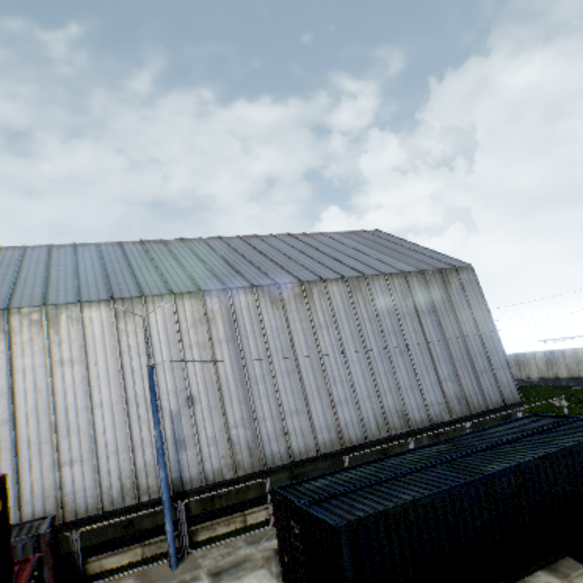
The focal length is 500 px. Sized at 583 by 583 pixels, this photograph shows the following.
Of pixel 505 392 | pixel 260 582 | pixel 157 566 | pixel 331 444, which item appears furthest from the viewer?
pixel 505 392

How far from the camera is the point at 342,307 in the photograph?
29544 mm

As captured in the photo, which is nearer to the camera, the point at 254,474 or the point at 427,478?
the point at 427,478

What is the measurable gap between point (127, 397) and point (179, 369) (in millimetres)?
2644

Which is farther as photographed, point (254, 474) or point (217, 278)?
point (217, 278)

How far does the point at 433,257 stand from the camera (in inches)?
1405

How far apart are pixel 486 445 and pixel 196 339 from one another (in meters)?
15.1

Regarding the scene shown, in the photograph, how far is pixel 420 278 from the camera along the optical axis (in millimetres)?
32238

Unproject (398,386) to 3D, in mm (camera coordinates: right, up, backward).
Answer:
(6320, -5538, -28461)

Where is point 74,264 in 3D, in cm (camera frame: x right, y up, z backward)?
(-1284, 158, -3165)

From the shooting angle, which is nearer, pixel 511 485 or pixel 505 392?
pixel 511 485

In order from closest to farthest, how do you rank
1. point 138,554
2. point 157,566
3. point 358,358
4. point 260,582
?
point 260,582 → point 157,566 → point 138,554 → point 358,358

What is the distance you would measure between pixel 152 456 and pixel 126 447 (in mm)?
1236

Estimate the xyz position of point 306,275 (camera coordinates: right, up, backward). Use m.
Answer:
(1.06, 0.95, -30.75)

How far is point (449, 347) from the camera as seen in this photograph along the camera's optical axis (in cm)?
3075

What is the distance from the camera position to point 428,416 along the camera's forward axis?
93.0 feet

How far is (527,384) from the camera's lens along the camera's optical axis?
5162cm

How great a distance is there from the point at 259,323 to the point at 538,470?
646 inches

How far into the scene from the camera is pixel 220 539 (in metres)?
21.7

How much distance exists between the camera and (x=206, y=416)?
81.4 ft

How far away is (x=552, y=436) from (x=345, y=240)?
25781mm

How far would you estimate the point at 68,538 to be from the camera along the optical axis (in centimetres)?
2144

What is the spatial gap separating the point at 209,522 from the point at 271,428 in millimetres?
5090
